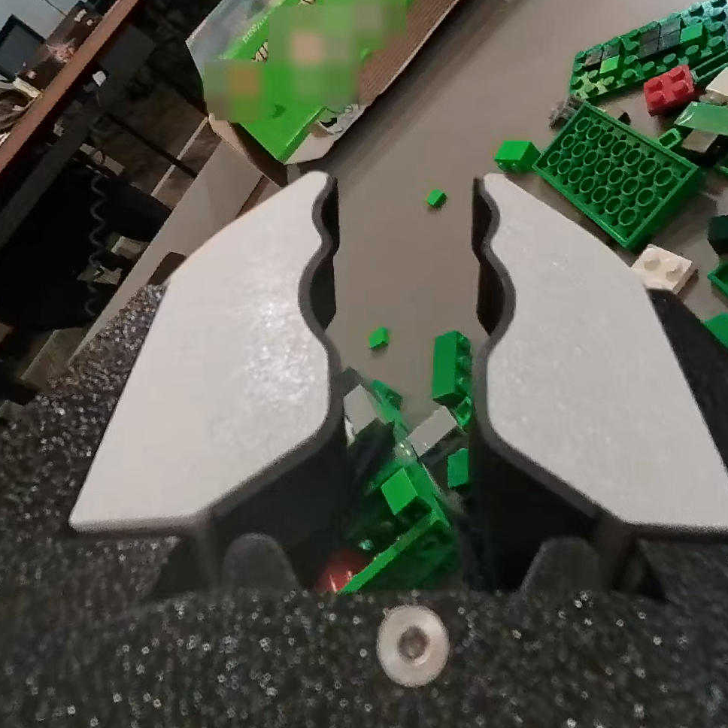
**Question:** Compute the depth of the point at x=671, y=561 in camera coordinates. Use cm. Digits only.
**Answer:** 6.4

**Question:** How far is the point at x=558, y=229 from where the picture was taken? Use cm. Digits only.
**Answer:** 10.3

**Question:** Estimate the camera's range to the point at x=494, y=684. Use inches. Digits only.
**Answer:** 2.1

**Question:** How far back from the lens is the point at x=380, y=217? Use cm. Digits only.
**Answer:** 30.1

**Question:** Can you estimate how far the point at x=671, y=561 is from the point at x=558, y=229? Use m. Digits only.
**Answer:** 0.058

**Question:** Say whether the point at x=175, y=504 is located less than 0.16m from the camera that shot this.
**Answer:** Yep

